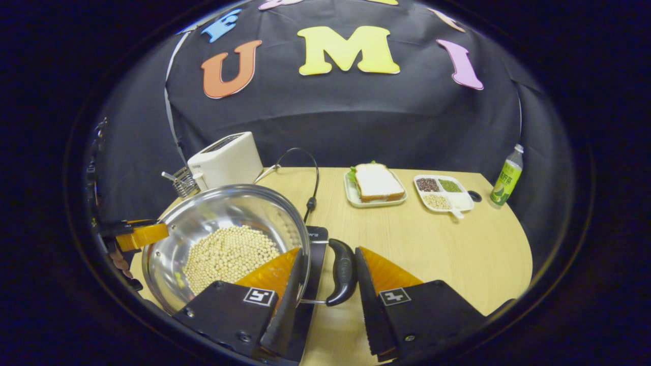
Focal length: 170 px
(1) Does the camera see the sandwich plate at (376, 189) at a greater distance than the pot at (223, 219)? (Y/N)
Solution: Y
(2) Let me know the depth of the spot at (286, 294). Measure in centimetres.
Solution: approximately 7.2 cm
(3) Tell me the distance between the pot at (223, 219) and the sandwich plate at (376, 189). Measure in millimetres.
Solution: approximately 321 mm
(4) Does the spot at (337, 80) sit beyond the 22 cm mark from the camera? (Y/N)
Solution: Y
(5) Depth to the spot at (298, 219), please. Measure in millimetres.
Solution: approximately 167 mm
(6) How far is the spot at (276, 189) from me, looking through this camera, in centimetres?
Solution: approximately 43.8 cm
